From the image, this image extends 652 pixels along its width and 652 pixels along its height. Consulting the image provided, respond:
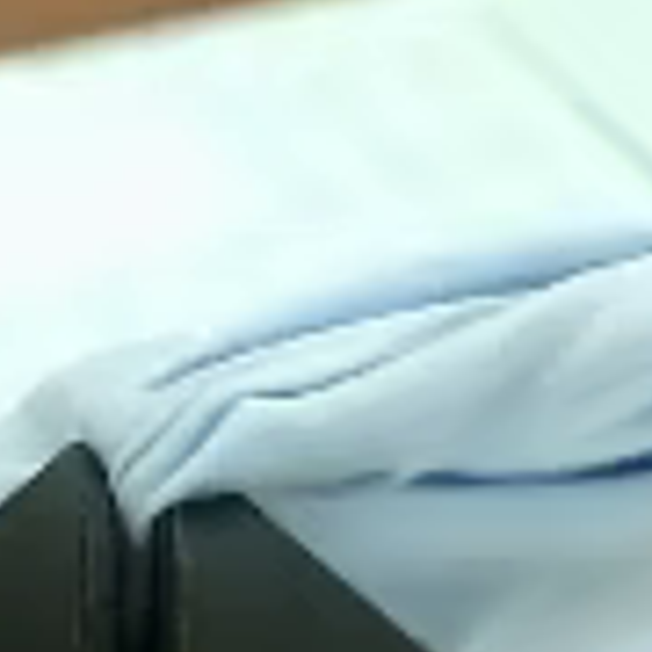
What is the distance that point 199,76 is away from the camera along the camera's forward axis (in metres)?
0.997

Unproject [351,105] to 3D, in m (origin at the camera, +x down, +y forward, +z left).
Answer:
(-0.130, 1.024, -0.015)

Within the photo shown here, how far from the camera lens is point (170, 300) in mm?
872

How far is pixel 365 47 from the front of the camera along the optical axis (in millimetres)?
1064

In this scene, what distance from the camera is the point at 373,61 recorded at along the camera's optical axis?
41.60 inches

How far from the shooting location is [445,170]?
1011 mm

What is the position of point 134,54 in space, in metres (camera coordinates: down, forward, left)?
(-0.156, 0.990, 0.110)

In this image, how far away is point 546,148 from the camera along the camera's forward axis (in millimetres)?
1052

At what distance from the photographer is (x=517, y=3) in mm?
1143

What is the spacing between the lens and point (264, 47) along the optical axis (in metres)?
1.033

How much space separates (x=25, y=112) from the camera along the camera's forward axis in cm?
92.9
